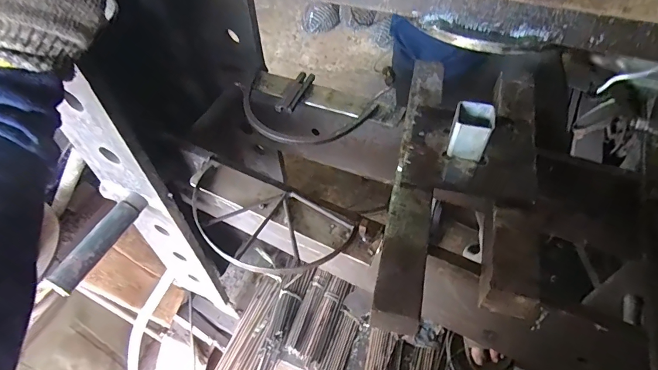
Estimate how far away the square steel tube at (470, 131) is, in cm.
48.9
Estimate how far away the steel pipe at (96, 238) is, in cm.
55.7
